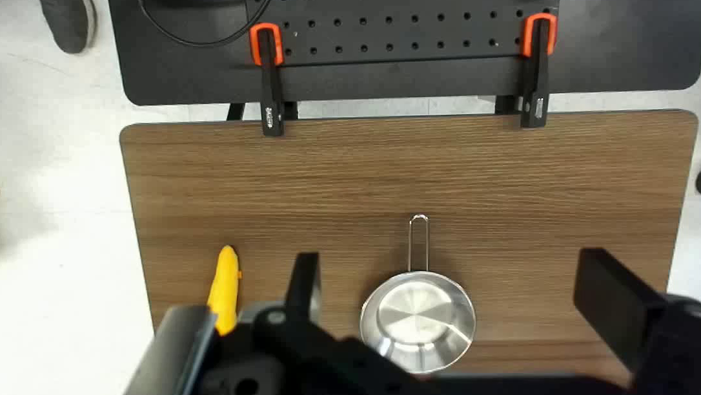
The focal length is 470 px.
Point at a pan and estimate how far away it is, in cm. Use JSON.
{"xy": [417, 313], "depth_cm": 57.6}
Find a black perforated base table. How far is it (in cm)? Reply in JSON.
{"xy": [400, 38], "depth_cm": 45.2}
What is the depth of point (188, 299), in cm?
58.1
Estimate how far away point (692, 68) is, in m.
0.469
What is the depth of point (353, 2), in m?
0.443
